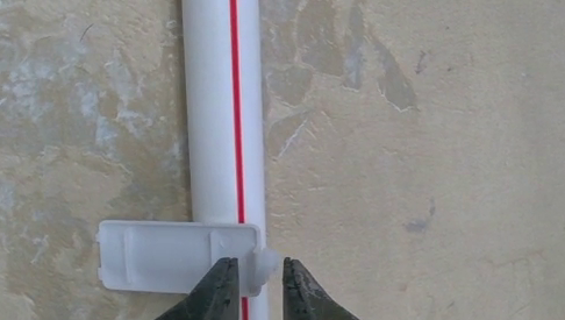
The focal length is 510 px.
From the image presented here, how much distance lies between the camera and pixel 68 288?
165 mm

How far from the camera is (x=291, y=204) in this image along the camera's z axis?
19.8 centimetres

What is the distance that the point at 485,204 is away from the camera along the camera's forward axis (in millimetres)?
241

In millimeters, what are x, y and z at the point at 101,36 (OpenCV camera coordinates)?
(-59, -40, 163)

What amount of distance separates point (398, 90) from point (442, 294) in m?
0.098

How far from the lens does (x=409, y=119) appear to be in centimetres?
21.8

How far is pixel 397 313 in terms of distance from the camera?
0.740 feet

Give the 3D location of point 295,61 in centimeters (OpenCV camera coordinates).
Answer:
(0.5, -3.7, 19.3)

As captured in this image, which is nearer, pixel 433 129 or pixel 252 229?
pixel 252 229

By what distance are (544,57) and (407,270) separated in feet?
0.404

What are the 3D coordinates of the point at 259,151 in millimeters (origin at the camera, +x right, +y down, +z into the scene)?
(-8, -3, 166)

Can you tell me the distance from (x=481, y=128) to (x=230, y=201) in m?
0.134

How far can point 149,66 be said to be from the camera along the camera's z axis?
0.170 metres

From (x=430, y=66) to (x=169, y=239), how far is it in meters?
0.133

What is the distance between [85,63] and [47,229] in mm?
55

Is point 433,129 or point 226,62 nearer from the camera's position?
point 226,62

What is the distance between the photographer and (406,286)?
0.226 meters

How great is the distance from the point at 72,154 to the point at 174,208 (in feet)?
0.128

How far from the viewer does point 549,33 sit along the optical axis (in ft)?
0.813

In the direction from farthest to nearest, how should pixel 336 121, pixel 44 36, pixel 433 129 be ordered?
pixel 433 129 → pixel 336 121 → pixel 44 36

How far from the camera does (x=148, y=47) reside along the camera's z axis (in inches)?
6.68

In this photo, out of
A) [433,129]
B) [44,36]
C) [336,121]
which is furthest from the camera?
[433,129]
